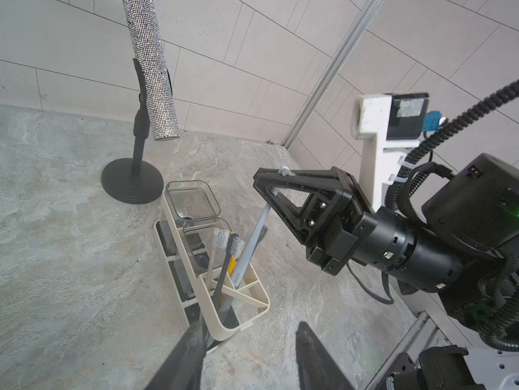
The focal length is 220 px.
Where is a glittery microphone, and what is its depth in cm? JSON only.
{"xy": [156, 67], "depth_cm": 29.5}
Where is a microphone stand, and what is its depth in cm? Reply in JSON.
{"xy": [132, 182], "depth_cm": 42.8}
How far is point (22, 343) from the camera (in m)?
0.243
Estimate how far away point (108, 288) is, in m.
0.312
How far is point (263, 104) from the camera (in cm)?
74.4
